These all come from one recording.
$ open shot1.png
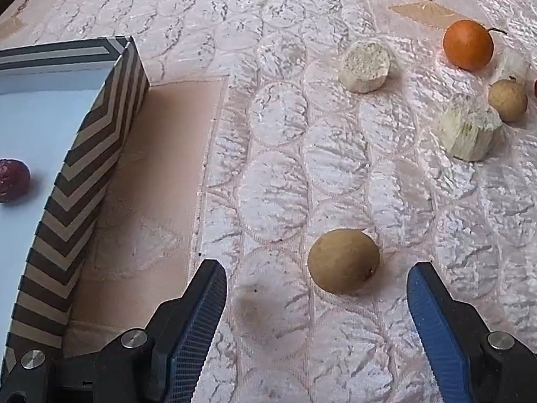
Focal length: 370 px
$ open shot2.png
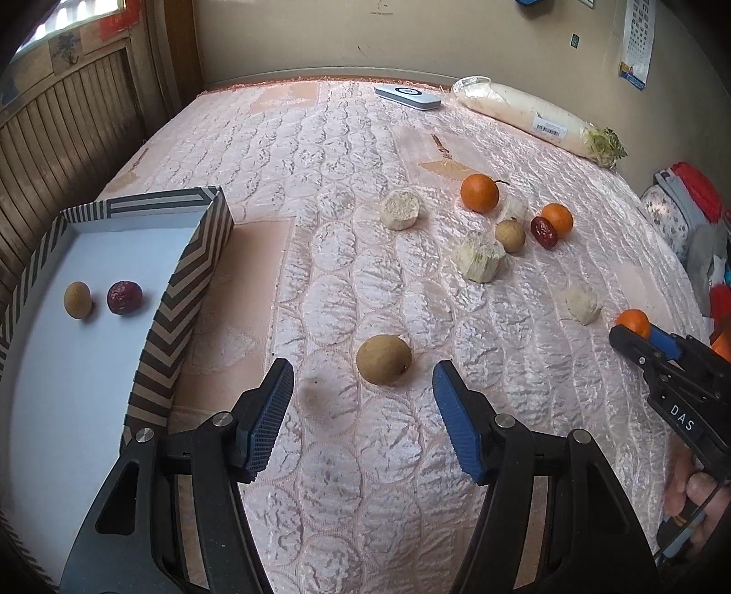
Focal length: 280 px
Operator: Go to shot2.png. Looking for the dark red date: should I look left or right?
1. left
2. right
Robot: 1
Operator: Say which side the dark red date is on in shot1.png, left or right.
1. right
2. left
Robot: 2
